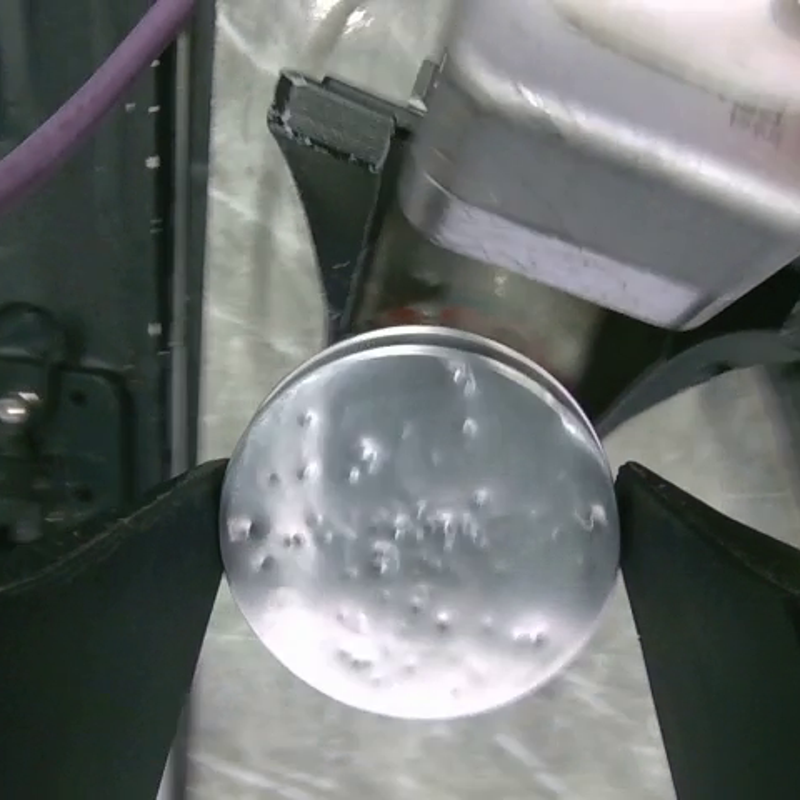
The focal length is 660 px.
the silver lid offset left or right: 0.1 centimeters to the right.
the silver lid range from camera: 13.0 centimeters.
